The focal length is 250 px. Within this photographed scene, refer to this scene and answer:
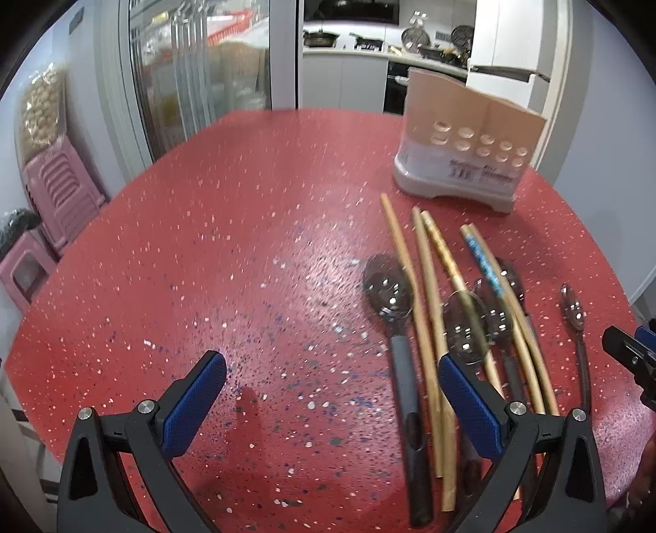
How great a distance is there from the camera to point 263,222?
0.219m

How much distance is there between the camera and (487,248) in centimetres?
19.5

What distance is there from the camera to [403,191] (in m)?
0.264

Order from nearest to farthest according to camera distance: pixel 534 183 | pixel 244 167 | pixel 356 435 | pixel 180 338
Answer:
pixel 356 435 < pixel 180 338 < pixel 244 167 < pixel 534 183

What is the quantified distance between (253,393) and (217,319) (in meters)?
0.057

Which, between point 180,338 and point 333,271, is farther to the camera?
point 333,271

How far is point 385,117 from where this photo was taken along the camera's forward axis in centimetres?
50.6

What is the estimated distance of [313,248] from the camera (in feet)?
0.649

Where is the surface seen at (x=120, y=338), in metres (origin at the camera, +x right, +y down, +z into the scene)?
(-0.157, 0.043, 0.137)

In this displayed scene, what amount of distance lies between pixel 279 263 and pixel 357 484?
15.5 cm

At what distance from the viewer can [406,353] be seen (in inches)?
5.39

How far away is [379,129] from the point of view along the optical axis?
424 mm

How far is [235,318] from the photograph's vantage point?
0.155 meters

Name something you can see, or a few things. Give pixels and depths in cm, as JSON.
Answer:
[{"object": "red speckled table", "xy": [230, 229], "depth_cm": 21.2}, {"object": "tan utensil holder", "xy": [463, 148], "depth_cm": 21.2}]

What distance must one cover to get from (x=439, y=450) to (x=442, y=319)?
0.082m

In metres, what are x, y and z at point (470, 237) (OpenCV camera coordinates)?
(0.128, -0.039, 0.206)

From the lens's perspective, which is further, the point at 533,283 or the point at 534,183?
the point at 534,183

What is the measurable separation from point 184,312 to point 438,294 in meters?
0.177
